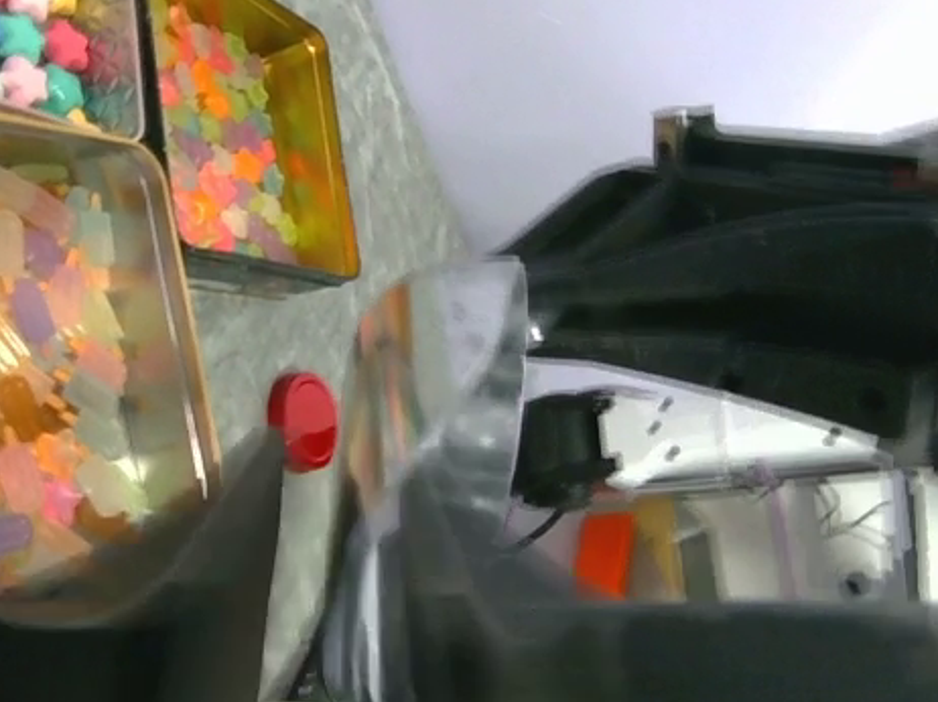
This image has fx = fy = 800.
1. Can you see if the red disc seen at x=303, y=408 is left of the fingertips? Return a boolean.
true
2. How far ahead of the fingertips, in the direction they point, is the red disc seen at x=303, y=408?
About 21.0 cm.
